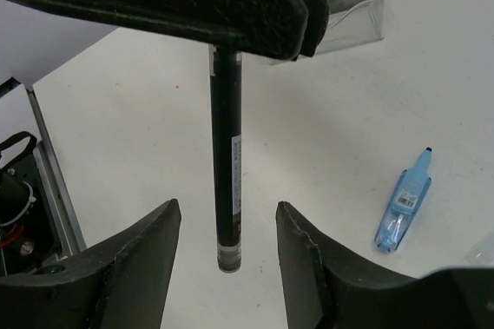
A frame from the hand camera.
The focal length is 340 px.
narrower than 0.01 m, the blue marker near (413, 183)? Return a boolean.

false

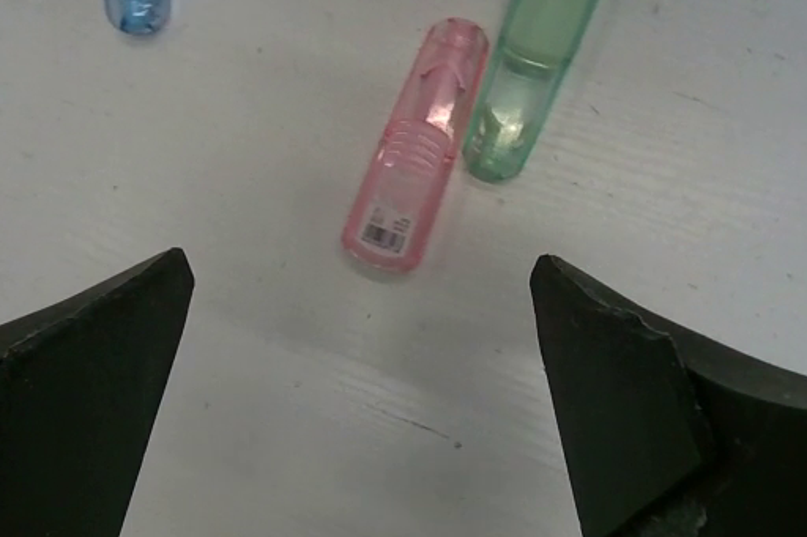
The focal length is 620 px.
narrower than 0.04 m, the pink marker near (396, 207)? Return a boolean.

true

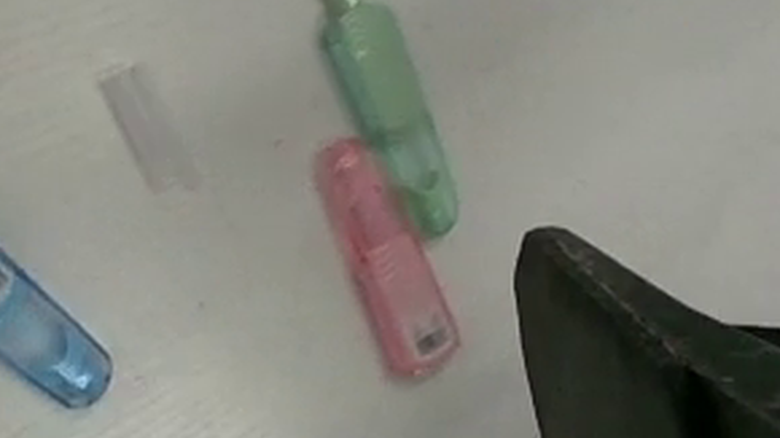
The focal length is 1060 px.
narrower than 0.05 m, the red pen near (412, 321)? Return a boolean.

true

